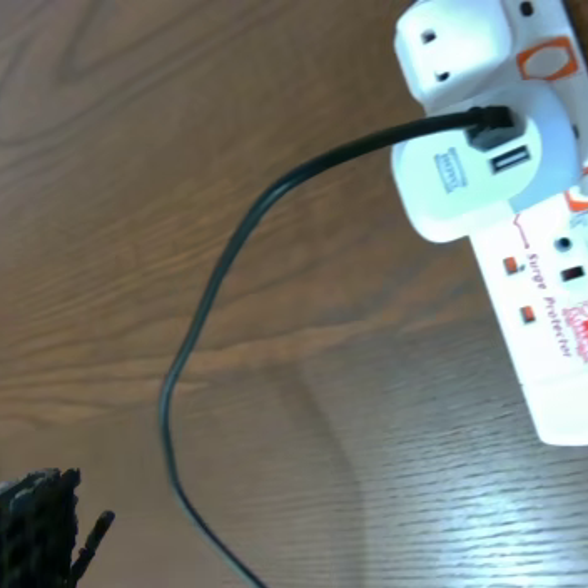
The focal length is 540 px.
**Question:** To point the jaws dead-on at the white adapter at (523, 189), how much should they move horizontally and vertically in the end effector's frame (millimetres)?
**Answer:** Right by 72 millimetres, then up by 25 millimetres

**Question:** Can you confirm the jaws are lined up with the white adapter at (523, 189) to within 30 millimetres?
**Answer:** No

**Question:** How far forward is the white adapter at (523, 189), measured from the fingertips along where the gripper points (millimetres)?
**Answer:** Around 125 millimetres

